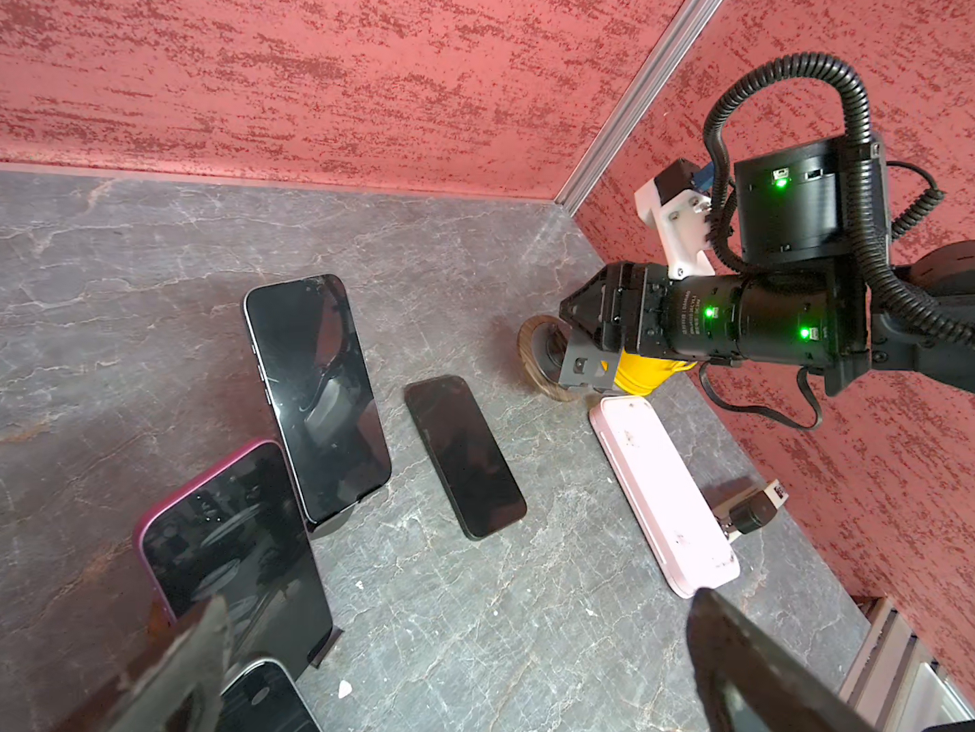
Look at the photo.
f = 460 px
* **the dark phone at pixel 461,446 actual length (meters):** 0.15
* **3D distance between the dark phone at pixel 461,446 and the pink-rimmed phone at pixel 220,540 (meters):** 0.25
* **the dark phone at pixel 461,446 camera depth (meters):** 0.44
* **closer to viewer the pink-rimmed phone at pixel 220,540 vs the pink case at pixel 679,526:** pink-rimmed phone
